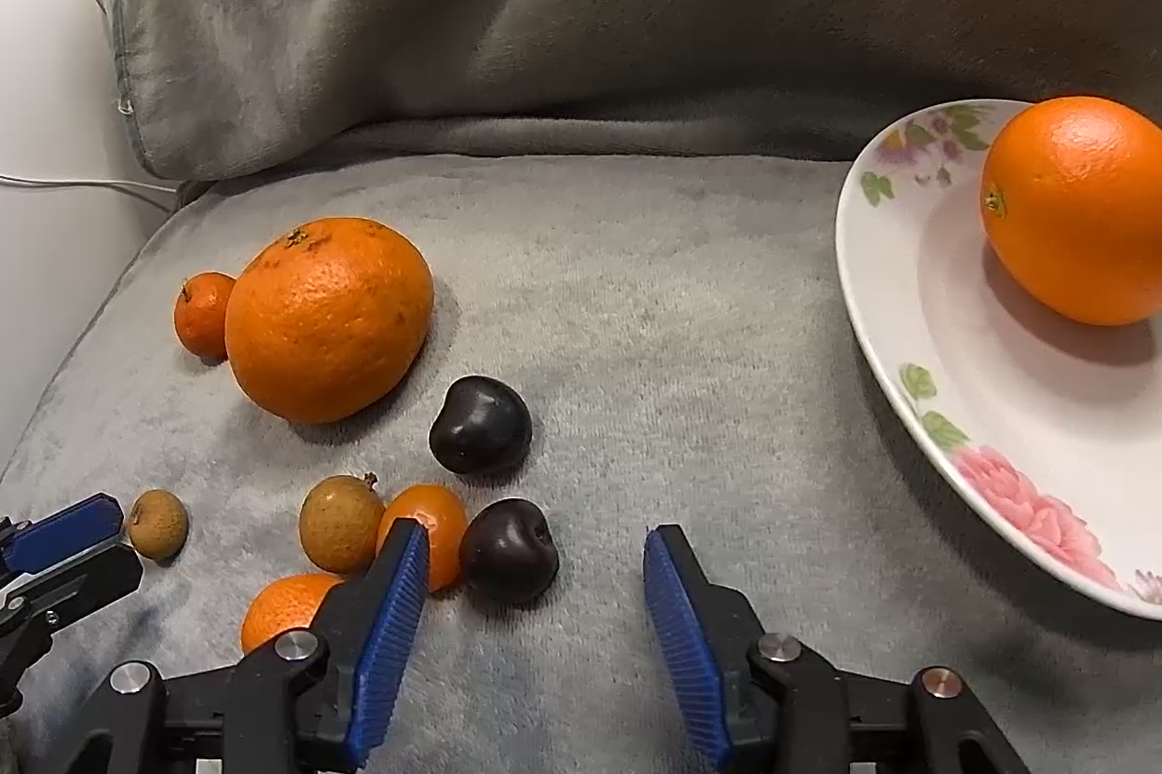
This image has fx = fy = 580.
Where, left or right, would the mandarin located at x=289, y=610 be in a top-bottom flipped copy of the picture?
left
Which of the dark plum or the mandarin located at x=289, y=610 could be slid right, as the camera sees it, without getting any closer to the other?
the dark plum
